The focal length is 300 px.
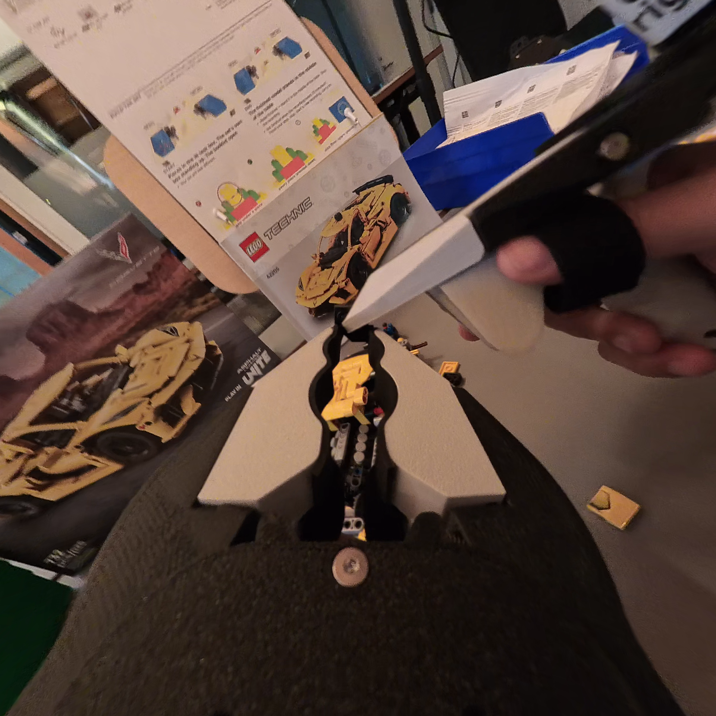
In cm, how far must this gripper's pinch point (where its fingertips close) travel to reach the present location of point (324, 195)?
29.8

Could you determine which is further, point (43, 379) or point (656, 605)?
point (43, 379)

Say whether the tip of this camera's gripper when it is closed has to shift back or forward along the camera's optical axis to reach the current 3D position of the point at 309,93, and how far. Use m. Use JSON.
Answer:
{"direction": "forward", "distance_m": 0.252}

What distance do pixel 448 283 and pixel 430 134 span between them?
0.615m

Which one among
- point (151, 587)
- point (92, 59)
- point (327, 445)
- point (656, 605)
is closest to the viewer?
point (151, 587)

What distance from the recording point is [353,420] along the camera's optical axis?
255 millimetres

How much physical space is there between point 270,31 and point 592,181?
1.687ft

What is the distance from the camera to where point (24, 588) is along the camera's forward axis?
13.13 inches

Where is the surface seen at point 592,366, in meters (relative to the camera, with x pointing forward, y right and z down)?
(0.221, 0.172, 0.006)

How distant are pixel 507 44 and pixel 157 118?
1279mm

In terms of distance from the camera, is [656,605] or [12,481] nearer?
[656,605]

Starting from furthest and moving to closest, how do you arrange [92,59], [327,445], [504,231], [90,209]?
[90,209], [92,59], [504,231], [327,445]

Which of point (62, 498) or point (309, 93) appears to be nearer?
point (62, 498)

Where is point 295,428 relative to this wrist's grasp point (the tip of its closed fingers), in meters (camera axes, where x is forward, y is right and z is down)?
(-0.072, -0.017, 0.033)

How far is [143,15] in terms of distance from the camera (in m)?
0.359

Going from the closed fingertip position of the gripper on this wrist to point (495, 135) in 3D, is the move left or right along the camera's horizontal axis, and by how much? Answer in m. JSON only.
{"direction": "right", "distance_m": 0.173}

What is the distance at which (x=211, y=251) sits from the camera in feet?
1.261

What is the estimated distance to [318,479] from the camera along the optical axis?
0.070 m

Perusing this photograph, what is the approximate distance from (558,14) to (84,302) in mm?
1715

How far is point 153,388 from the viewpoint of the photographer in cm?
39.2

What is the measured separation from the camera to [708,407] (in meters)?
0.171

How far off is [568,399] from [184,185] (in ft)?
1.529

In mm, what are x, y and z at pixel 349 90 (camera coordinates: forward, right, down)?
(419, -11, -373)

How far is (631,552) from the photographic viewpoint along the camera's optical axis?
0.150 m

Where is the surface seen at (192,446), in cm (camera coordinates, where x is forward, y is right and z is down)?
(7.6, -4.2, 2.2)

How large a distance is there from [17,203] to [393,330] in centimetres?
402.4

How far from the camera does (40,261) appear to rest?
1293 millimetres
